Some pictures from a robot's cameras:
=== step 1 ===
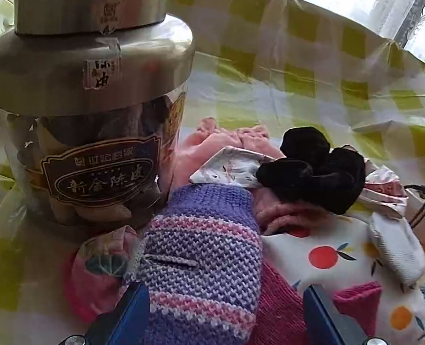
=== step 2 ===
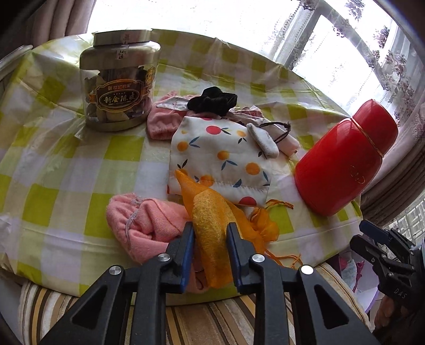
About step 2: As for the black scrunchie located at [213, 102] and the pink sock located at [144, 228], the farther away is the black scrunchie.
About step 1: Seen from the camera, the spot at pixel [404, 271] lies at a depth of 14 cm.
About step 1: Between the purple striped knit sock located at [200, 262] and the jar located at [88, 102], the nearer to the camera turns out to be the jar.
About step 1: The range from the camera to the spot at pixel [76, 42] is 11 cm.
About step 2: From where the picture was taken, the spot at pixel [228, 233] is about 10 cm away.
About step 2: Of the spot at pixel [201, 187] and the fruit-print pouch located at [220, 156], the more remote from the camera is the fruit-print pouch located at [220, 156].
